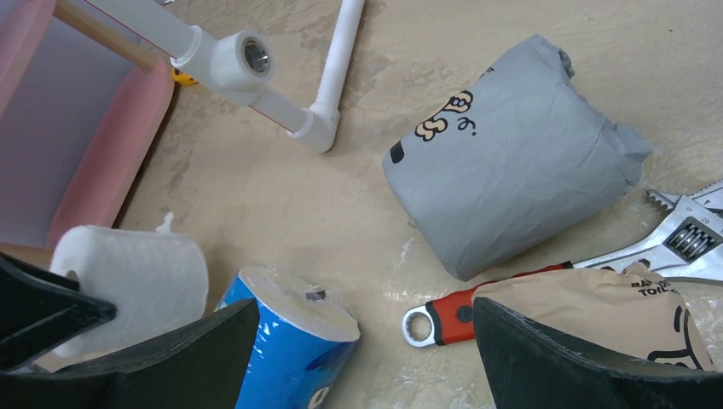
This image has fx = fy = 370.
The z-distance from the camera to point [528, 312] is 18 cm.
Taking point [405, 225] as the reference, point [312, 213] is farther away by 6 cm.
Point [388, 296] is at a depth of 32 cm.
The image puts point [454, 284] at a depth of 30 cm.
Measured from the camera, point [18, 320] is 25 cm away.
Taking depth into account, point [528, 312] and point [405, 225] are 16 cm apart.
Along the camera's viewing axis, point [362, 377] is 31 cm out.
